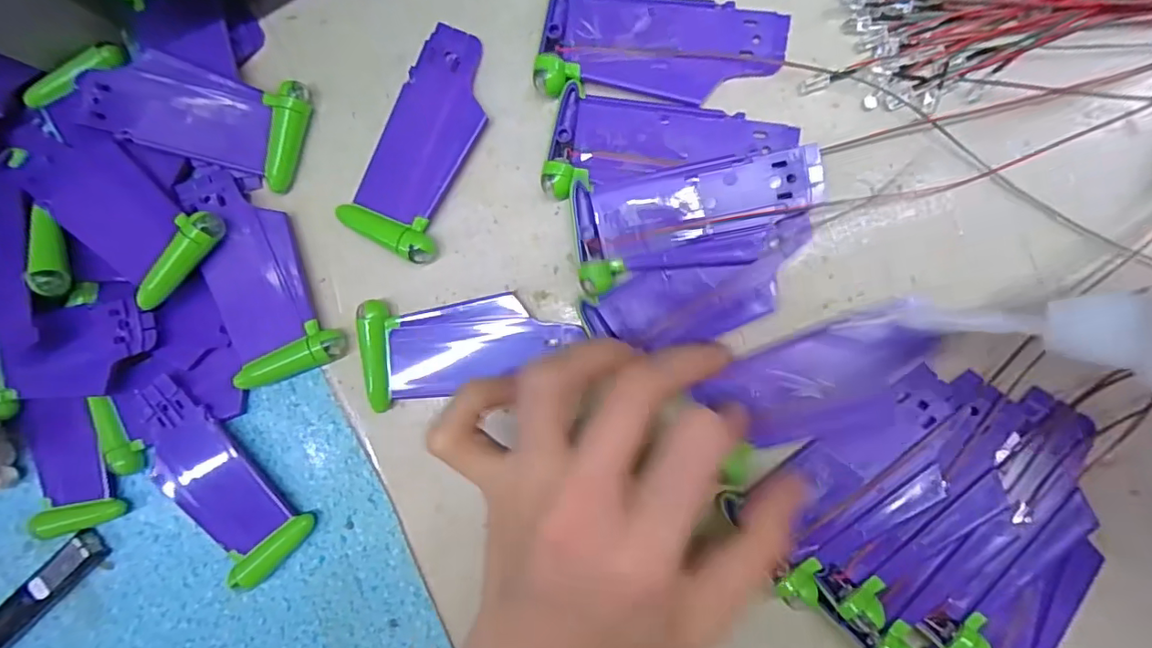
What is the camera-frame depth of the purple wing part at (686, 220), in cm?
20.7
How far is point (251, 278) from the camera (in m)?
0.220
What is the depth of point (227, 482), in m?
0.223
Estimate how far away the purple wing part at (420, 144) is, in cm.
22.1
